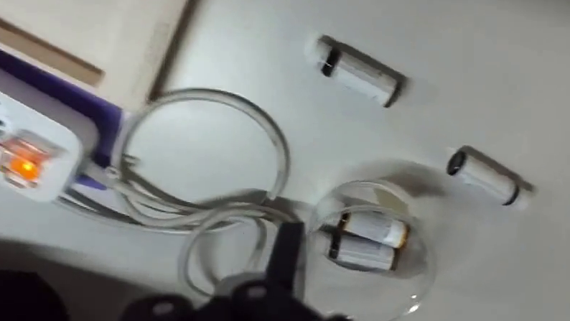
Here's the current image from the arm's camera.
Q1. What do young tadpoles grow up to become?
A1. Frogs or toads

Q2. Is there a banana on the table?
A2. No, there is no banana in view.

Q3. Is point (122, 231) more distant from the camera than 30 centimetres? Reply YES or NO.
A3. YES

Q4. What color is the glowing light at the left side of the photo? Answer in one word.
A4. Orange

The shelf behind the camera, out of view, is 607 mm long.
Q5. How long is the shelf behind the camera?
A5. 607 mm

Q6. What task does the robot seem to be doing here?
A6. It seems to be putting batteries into a clear round container.

